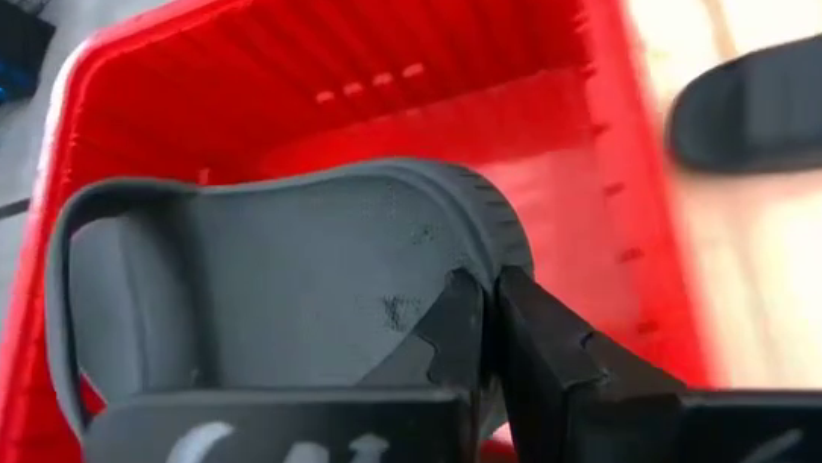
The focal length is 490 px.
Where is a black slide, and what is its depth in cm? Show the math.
Position in the image: (816, 103)
Edge pixels: (792, 43), (806, 168)
Span in pixels = sqrt((806 - 792)^2 + (168 - 43)^2) = 126 px
Real span ≈ 8.9 cm
Depth = focal length * real span / span in pixels = 490 * 8.9 / 126 = 34.6 cm
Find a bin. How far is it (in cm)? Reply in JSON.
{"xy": [408, 43], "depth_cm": 41.5}
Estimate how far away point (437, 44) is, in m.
0.421
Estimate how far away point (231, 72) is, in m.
0.427
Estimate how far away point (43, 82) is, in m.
2.465
